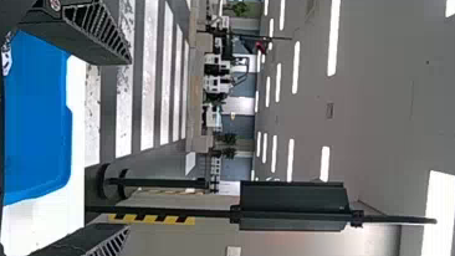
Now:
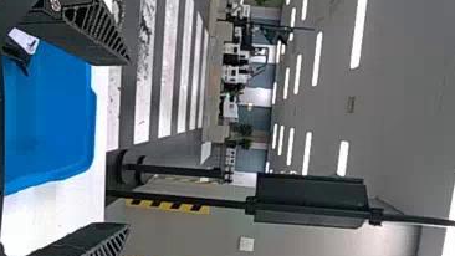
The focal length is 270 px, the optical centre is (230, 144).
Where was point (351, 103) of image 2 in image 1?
[330, 110]
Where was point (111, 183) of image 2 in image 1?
[92, 198]
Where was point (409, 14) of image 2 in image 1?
[378, 24]
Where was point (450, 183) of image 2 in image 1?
[424, 182]
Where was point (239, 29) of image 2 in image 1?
[219, 40]
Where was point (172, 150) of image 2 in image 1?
[156, 163]
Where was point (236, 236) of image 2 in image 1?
[223, 246]
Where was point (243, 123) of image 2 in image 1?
[226, 132]
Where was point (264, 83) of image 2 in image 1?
[246, 92]
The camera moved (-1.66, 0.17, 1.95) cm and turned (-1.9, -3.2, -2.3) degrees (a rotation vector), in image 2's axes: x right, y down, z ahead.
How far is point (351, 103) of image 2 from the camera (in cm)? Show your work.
In image 1: (330, 110)
Lens distortion: small
Corrected for the turn = (330, 110) rotated by (1.9, 3.2, 2.3) degrees = (350, 104)
Shift in x = 350 - 351 = -1 px, too small to triangulate
Depth by eye ~ 422.5 cm
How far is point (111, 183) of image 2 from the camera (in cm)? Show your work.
In image 1: (92, 198)
Lens distortion: small
Corrected for the turn = (92, 198) rotated by (1.9, 3.2, 2.3) degrees = (109, 182)
Shift in x = 109 - 111 = -2 px, too small to triangulate
Depth by eye ~ 225.8 cm
